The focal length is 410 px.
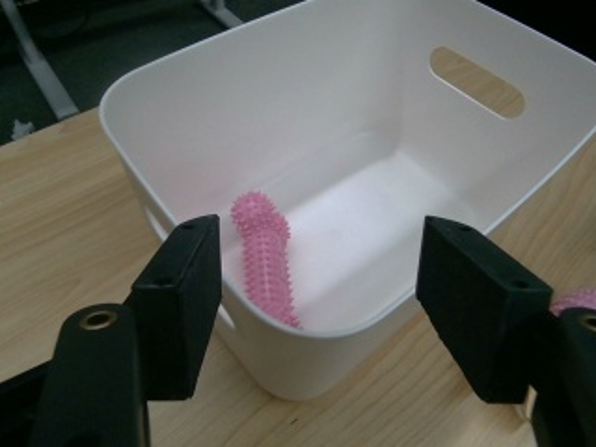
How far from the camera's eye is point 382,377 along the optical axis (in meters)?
0.280

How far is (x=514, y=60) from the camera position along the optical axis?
0.279m

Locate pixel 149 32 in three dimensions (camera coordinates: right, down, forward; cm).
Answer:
(-62.2, -80.1, 166.4)

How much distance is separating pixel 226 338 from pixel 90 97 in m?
1.442

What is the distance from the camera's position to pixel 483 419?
0.270 meters

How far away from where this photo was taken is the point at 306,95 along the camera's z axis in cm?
32.6

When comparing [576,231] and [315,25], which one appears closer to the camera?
[315,25]

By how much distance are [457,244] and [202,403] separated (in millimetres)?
226

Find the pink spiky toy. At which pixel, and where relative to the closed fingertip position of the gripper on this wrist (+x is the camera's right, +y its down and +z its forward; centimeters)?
[263, 257], offset (-2.8, 1.6, 15.7)

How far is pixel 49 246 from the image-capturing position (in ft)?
1.014

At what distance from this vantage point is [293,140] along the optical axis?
0.353 metres

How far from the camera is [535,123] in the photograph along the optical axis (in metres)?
0.289

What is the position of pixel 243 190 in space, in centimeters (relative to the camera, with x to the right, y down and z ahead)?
(-4.7, -2.7, 34.1)

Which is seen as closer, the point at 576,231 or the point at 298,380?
the point at 298,380

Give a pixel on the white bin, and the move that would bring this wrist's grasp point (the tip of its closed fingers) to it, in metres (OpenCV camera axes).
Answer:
(166, 84), offset (-0.080, -0.087, 0.114)

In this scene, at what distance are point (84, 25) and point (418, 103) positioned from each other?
1796mm

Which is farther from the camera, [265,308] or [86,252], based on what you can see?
[86,252]

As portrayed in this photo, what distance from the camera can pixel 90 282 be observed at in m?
0.296

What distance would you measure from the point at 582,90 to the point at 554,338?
24.9 cm
